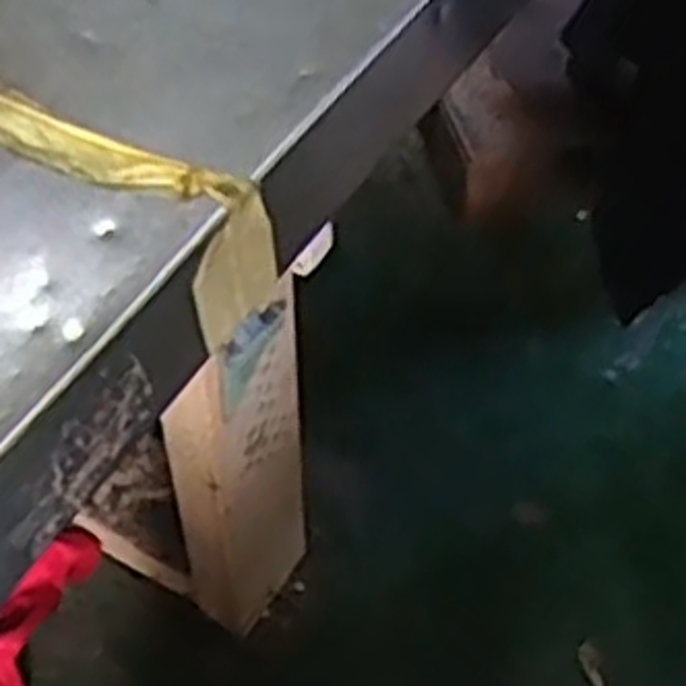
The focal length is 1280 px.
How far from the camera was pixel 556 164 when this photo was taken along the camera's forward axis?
1.301m

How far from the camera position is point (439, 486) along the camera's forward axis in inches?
45.96

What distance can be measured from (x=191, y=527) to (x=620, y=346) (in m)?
0.537

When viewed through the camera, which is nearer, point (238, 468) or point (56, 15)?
point (56, 15)

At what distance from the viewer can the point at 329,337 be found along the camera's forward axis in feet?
4.011

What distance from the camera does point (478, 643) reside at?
1079mm

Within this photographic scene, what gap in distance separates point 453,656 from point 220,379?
1.378 feet

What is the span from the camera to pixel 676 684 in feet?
3.476

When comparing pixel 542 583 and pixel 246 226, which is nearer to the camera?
pixel 246 226

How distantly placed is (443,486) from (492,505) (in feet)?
0.157

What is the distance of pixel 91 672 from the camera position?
1.048 m

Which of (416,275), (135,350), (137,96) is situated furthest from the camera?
(416,275)

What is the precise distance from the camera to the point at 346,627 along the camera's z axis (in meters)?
1.083

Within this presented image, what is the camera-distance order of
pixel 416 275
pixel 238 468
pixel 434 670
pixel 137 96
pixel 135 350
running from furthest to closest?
pixel 416 275 > pixel 434 670 > pixel 238 468 > pixel 137 96 > pixel 135 350

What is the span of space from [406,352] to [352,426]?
10.3 cm

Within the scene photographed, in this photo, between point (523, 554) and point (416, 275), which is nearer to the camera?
point (523, 554)

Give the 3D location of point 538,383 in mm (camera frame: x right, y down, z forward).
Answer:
(190, 40, 1254)

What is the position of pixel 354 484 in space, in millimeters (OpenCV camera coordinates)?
(10, 128, 1159)

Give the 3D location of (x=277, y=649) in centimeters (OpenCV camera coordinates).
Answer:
(-5.4, 25.7, 106.5)

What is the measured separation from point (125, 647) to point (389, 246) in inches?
19.05

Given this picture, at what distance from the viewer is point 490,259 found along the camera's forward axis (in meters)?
1.316

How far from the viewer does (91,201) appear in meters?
0.439

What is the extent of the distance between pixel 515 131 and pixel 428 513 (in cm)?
40.2
